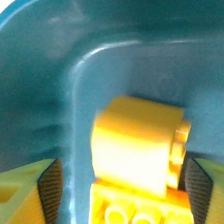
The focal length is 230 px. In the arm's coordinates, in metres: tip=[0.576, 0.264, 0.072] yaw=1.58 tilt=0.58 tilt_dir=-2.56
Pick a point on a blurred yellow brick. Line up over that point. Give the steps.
Blurred yellow brick: pixel (134, 144)
Spot straight below the gripper: (136, 157)
Error right in the image ≈ -0.001 m
Error up in the image ≈ 0.007 m
Image right, in the arm's axes = (cos(yaw), sin(yaw)) = (cos(1.58), sin(1.58)) = (-0.009, 1.000)
Image up, in the arm's axes = (-sin(yaw), cos(yaw)) = (-1.000, -0.009)
Move = error right × image right + error up × image up = -0.001 × (-0.009, 1.000) + 0.007 × (-1.000, -0.009) = (-0.007, -0.001) m
New position = tip + move = (0.576, 0.264) + (-0.007, -0.001) = (0.569, 0.263) m
Distance to move = √((-0.007)² + (-0.001)²) = 0.007 m
Lined up before the move (within 0.02 m)? 0.007 < 0.02, so yes
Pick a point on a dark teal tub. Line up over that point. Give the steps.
Dark teal tub: pixel (19, 58)
Spot straight below the gripper: (136, 157)
Error right in the image ≈ -0.056 m
Error up in the image ≈ 0.049 m
Image right, in the arm's axes = (cos(yaw), sin(yaw)) = (cos(1.58), sin(1.58)) = (-0.009, 1.000)
Image up, in the arm's axes = (-sin(yaw), cos(yaw)) = (-1.000, -0.009)
Move = error right × image right + error up × image up = -0.056 × (-0.009, 1.000) + 0.049 × (-1.000, -0.009) = (-0.048, -0.056) m
New position = tip + move = (0.576, 0.264) + (-0.048, -0.056) = (0.528, 0.208) m
Distance to move = √((-0.048)² + (-0.056)²) = 0.074 m
Lined up before the move (within 0.02 m)? 0.074 ≥ 0.02, so no
